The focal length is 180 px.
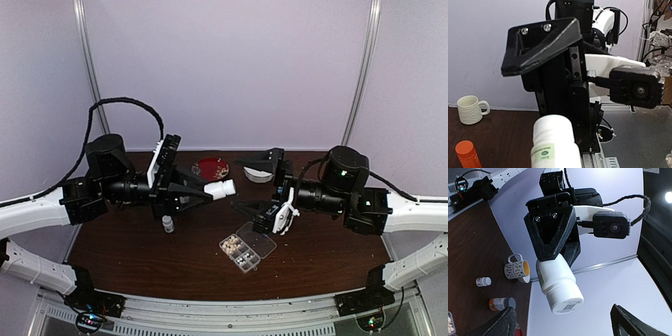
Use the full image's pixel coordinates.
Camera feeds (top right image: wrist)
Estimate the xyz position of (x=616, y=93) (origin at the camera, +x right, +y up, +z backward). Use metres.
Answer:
(0.056, -0.009, -0.169)

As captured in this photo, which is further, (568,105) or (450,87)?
(450,87)

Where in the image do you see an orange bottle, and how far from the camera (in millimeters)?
(468,158), 390 millimeters

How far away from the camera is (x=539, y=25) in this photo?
6.06 inches

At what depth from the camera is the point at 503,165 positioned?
0.48m

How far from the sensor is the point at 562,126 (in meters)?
0.10

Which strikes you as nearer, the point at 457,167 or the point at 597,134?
the point at 457,167

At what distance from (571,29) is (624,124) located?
2.087 feet

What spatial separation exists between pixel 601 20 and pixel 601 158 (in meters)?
0.41

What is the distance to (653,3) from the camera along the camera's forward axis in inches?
24.01

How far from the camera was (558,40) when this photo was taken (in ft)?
0.43

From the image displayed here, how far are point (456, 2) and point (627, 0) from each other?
0.71 meters

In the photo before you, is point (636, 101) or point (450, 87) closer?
point (636, 101)

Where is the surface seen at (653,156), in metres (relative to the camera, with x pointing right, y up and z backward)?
(0.323, -0.247, -0.520)

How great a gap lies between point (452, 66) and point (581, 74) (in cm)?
76.1

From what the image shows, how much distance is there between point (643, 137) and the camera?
0.61 m

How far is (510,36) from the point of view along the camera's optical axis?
0.492 feet

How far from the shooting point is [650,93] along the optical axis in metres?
0.15

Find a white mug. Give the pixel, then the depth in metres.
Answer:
[472,109], 0.624 metres
